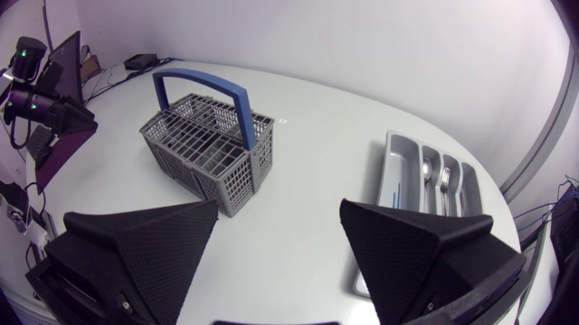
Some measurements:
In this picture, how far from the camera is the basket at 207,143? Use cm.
About 30.4 centimetres
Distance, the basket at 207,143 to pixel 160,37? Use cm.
About 99.2 centimetres
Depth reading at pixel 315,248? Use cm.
About 30.4 centimetres
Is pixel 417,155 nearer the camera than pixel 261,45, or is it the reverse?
Pixel 417,155
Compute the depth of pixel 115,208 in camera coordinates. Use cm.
About 32.4 centimetres
